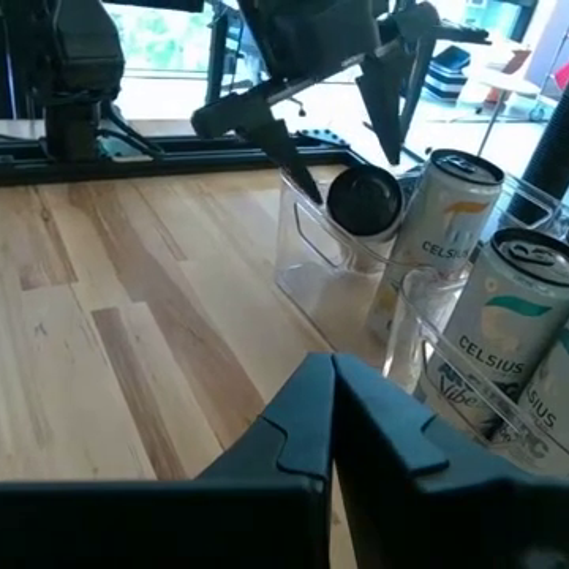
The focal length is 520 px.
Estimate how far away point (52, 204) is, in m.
0.525
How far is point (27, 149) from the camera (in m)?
0.571
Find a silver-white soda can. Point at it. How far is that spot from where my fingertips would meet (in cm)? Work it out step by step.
Where the fingertips would meet: at (339, 372), depth ≈ 10.9 cm
Silver-white soda can: at (525, 290), depth ≈ 25.2 cm
Forward = object depth - fingertip depth = 25.2 - 10.9 = 14.3 cm
Right of the fingertips ≈ 10.5 cm
Down from the fingertips ≈ -1.6 cm
Straight-line distance = sqrt(forward^2 + right^2 + down^2) = sqrt(14.3^2 + 10.5^2 + (-1.6)^2) = 17.8 cm
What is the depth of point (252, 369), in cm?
39.0
